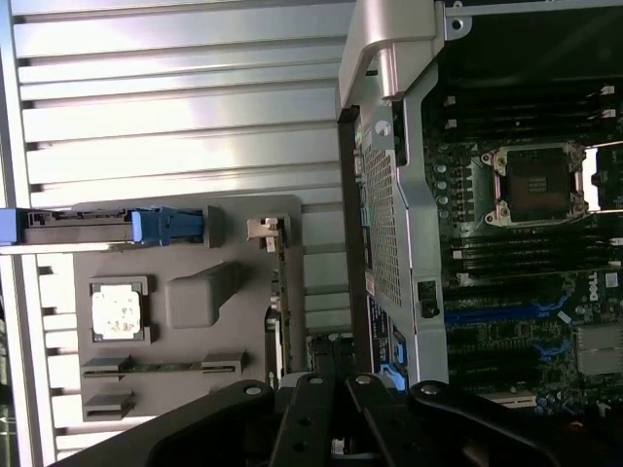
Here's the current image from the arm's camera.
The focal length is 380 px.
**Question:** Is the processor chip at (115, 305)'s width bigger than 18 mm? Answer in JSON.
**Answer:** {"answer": true}

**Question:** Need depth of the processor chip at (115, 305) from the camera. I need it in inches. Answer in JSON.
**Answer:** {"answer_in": 13.7}

